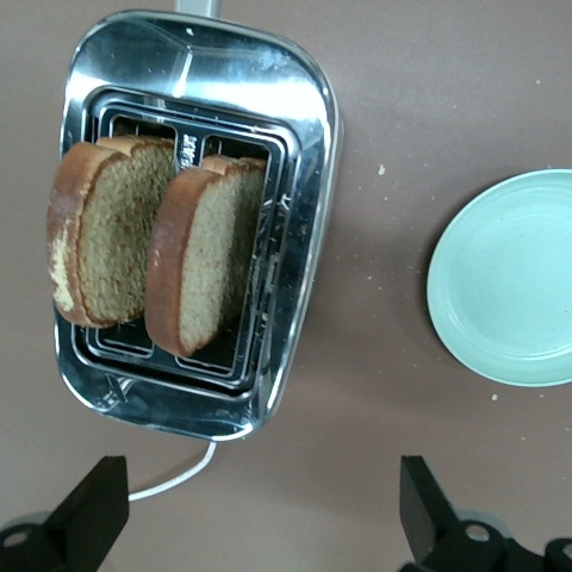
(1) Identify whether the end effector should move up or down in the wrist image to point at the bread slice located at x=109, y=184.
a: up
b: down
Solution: a: up
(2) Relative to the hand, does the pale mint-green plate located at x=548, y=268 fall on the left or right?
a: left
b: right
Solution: b: right
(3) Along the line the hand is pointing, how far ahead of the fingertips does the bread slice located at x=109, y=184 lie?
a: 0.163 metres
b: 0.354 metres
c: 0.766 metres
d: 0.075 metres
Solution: d: 0.075 metres
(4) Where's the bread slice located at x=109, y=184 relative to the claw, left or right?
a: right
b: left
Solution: b: left
